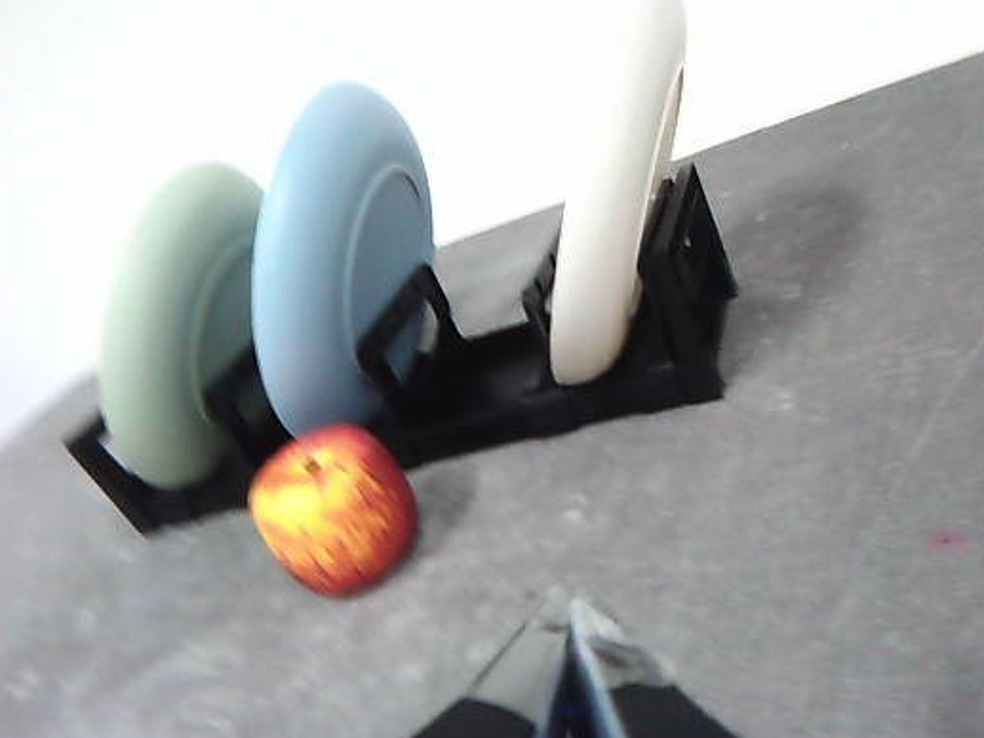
Q1. Suppose the arm on whichever side of the frame is closer handles the apple. Is that the left-side arm?
a: yes
b: no
A1. a: yes

Q2. Seen from the camera, to align the gripper with the apple, should I move the gripper right or left?
a: left
b: right
A2. a: left

